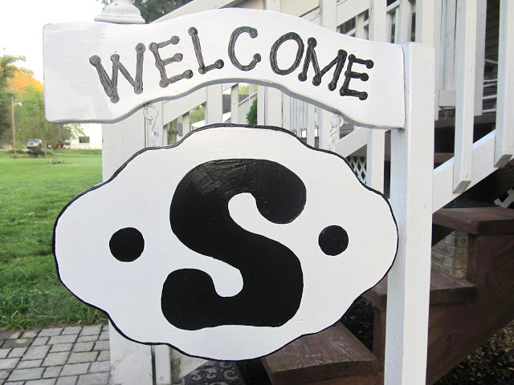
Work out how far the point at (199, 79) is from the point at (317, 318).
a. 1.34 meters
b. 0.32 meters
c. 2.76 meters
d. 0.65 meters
d
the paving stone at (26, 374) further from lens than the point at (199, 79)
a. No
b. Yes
b
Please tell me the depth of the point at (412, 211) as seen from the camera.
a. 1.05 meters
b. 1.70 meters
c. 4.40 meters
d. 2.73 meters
b
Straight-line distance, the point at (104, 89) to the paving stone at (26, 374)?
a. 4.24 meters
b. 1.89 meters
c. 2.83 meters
b
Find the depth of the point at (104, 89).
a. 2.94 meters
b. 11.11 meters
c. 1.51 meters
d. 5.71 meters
c
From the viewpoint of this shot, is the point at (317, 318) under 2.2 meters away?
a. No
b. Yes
b
